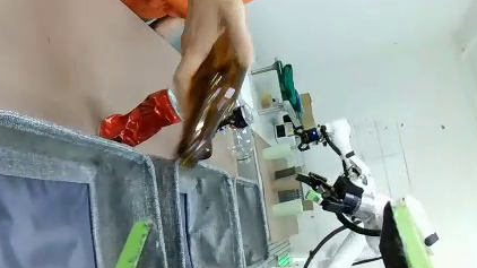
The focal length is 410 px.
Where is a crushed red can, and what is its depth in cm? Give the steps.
Location: (129, 129)
Opposite edges: (133, 108), (148, 137)
Apparent span = sqrt((148 - 133)**2 + (137 - 108)**2) = 33 px
Real span ~ 4.7 cm
Depth = focal length * real span / apparent span = 410 * 4.7 / 33 = 58.4 cm
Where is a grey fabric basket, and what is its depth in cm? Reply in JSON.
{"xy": [1, 144], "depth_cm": 37.3}
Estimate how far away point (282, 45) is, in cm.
341.0
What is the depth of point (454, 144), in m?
3.08
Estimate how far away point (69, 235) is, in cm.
45.7
